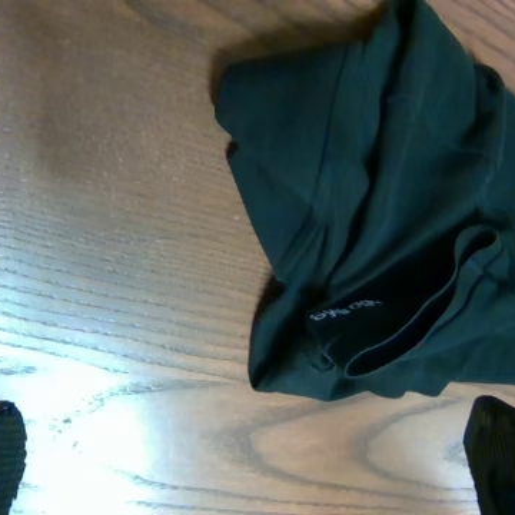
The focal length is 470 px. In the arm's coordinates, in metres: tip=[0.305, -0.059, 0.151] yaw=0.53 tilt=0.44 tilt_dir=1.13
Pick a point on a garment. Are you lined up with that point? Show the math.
Garment: pixel (462, 248)
Where the gripper would land: (119, 258)
Offset right in the image ≈ 0.217 m
Offset up in the image ≈ -0.003 m
Image right, in the arm's axes = (cos(yaw), sin(yaw)) = (cos(0.53), sin(0.53)) = (0.863, 0.506)
Image up, in the arm's axes = (-sin(yaw), cos(yaw)) = (-0.506, 0.863)
Move = offset right × image right + offset up × image up = 0.217 × (0.863, 0.506) + (-0.003) × (-0.506, 0.863) = (0.189, 0.107) m
Target = tip + move = (0.305, -0.059) + (0.189, 0.107) = (0.494, 0.048) m
Length of the move = √(0.189² + 0.107²) = 0.217 m
Lined up (within 0.02 m)? 0.217 ≥ 0.02, so no
